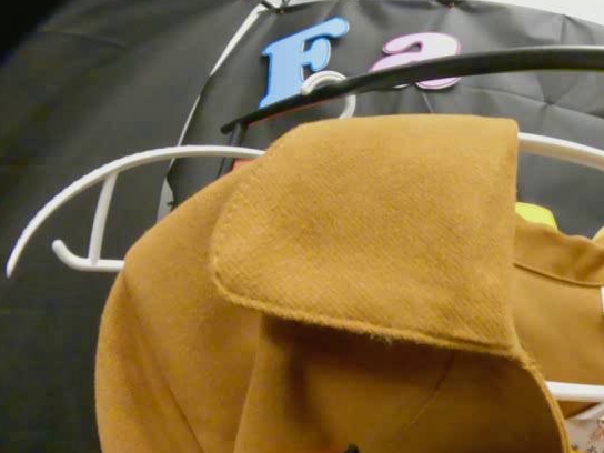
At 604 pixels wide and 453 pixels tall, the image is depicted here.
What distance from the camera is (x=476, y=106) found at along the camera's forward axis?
0.645 metres

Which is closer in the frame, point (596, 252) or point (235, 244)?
point (235, 244)

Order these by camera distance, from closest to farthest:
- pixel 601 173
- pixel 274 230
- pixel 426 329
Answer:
1. pixel 426 329
2. pixel 274 230
3. pixel 601 173

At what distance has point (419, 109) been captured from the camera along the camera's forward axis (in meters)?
0.702

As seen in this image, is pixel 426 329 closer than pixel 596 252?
Yes

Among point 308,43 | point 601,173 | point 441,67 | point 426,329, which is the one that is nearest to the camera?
point 426,329

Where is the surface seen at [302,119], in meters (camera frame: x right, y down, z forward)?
(-0.019, -0.284, 0.818)

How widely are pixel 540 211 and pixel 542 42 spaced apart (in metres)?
0.498

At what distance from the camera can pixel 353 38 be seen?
82.6cm

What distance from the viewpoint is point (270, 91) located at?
0.879 m

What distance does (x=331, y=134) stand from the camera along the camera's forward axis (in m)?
0.091

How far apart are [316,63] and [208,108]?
308 mm

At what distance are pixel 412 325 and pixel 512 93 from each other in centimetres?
76.6

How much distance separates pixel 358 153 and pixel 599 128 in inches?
28.90

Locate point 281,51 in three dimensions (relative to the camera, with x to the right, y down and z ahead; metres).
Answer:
(-0.118, -0.557, 0.907)

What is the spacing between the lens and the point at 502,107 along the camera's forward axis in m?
0.619

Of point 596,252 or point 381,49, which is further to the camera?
point 381,49

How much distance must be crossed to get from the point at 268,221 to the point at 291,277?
0.016 metres

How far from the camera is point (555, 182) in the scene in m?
0.537

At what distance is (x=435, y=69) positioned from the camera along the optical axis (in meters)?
0.179

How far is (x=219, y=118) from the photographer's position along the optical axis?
2.961 ft

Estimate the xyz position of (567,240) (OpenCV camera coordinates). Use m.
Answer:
(0.099, 0.002, 0.107)
